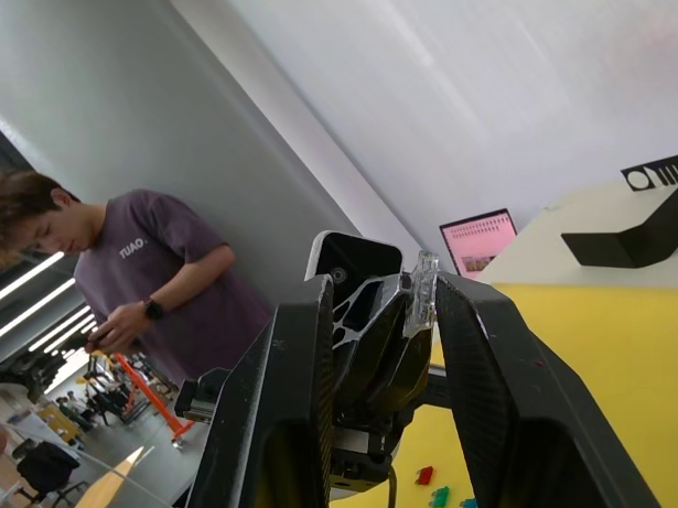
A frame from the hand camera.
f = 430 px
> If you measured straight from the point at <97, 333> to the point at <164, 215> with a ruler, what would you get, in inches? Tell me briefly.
As the crow flies, the point at <97, 333> to the point at <164, 215> is 13.6 in.
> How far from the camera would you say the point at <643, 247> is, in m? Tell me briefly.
In this image, the depth of the point at <643, 247> is roughly 0.541 m.
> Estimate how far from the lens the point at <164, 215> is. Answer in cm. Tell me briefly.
The point at <164, 215> sits 119.0 cm from the camera.
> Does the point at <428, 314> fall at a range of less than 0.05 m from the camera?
No
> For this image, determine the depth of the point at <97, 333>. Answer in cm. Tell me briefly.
The point at <97, 333> lies at roughly 105.5 cm from the camera.
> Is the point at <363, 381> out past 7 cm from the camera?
Yes
